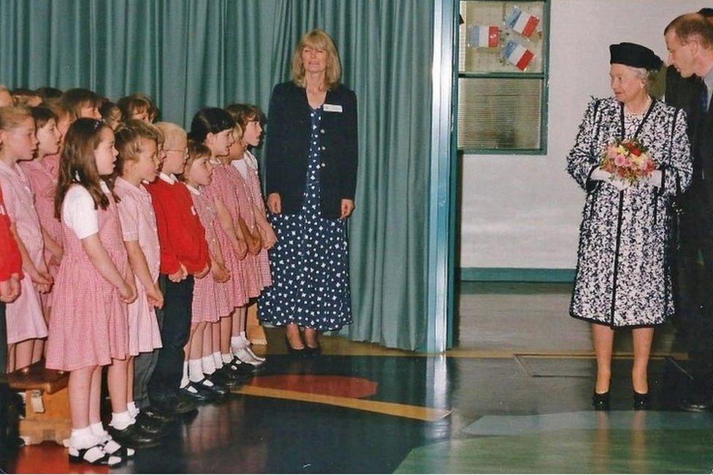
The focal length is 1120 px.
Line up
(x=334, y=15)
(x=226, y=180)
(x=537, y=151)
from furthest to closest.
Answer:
(x=537, y=151) > (x=334, y=15) > (x=226, y=180)

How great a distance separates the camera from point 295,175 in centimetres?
589

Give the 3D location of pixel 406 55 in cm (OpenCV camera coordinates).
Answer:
(27, -98, 605)

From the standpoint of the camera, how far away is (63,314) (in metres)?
3.90

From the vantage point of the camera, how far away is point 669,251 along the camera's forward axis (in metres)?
5.22

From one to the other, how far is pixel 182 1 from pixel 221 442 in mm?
3141

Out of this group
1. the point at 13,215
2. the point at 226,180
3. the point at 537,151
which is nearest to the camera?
the point at 13,215

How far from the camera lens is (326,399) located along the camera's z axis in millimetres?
4906

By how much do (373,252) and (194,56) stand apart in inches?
60.5

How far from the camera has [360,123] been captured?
6.27 meters

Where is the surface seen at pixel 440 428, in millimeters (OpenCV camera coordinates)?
(338, 765, 4477)

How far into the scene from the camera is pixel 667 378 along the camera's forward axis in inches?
216

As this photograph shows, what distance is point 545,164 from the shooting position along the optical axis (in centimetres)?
894

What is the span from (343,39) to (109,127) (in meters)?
2.58

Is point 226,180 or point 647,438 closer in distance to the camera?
point 647,438

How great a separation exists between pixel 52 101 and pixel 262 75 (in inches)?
64.6

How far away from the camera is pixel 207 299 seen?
494 centimetres

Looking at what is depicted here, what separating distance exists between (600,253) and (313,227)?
1.67 metres

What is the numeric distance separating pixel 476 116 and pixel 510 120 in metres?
0.27

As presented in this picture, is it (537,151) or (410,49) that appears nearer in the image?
(410,49)

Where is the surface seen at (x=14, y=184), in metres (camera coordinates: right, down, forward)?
(-1.31, -0.20, 4.28)

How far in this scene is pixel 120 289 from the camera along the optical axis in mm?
3930

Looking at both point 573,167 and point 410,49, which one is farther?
point 410,49
